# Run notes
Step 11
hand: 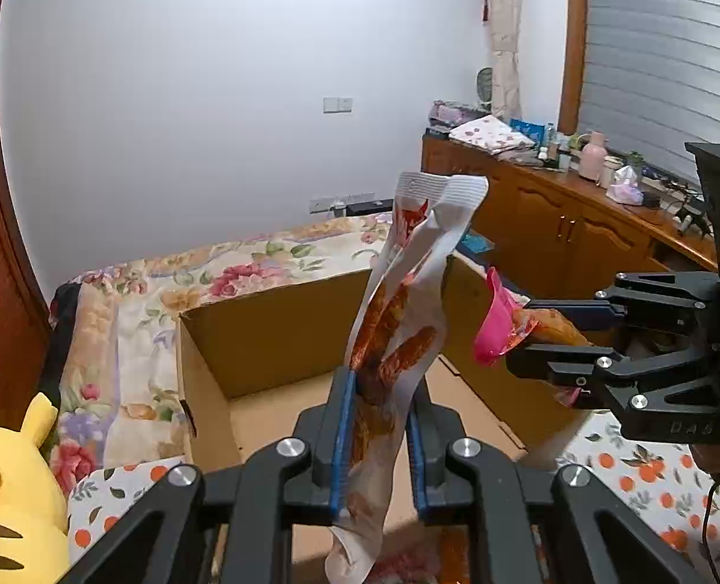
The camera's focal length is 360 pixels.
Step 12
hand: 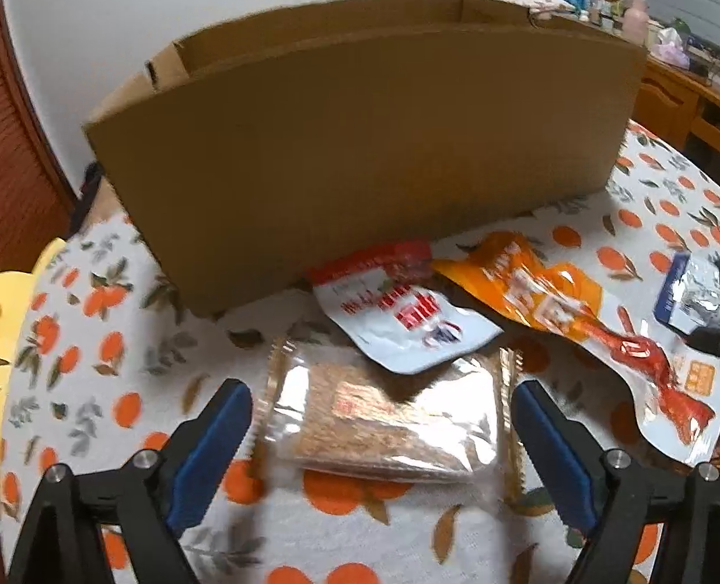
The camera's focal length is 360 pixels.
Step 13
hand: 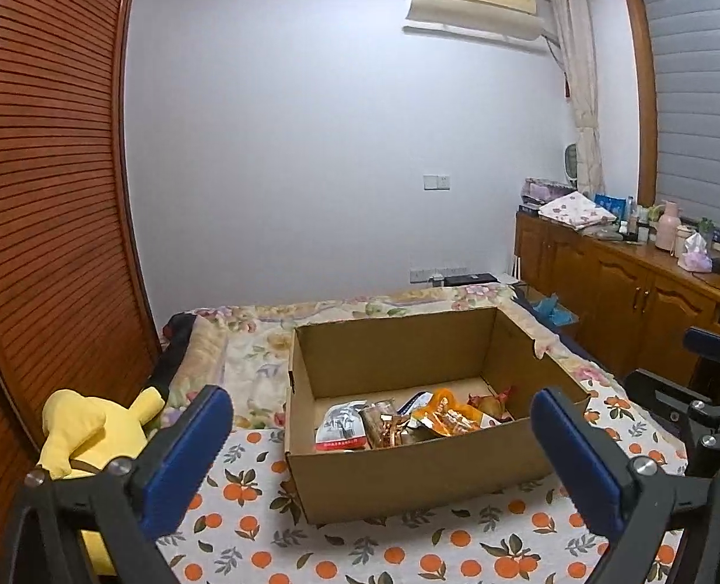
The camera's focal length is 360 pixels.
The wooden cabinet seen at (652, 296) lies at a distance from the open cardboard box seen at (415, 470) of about 57.3 inches.
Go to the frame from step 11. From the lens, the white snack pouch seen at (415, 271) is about 3.7 inches away.
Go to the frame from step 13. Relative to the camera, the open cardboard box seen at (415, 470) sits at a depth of 11.6 inches.
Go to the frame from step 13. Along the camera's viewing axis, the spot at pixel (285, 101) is 70.3 inches out.
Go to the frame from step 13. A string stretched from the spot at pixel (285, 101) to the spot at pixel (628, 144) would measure 78.2 inches.
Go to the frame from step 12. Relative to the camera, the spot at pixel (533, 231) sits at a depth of 8.0 inches.
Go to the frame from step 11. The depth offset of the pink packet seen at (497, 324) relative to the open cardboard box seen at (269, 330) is -7.7 inches.
